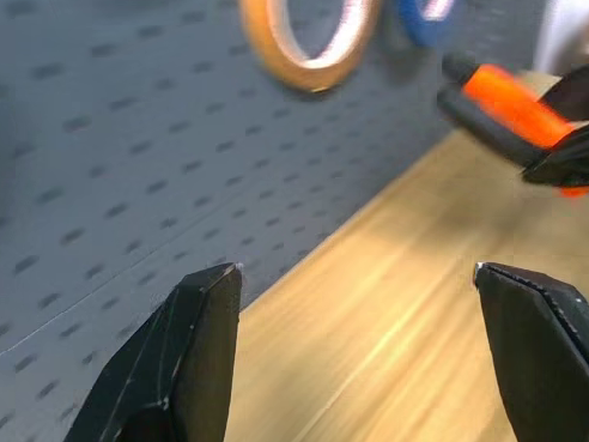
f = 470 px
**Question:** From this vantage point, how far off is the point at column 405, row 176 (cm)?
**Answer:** 44.7 cm

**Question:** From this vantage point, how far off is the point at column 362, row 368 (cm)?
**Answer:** 29.6 cm

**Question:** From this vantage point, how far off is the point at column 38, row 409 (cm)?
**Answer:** 25.5 cm

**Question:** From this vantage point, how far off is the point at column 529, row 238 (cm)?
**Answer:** 36.7 cm

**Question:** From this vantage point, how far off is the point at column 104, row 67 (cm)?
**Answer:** 21.5 cm

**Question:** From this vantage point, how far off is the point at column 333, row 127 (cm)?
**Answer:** 34.8 cm

